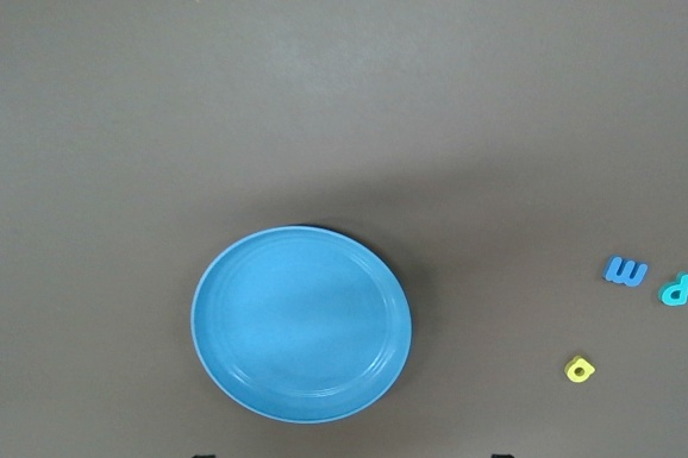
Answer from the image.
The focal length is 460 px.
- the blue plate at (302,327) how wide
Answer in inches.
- That'd be about 7.7 inches.
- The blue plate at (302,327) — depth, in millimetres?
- 435 millimetres.
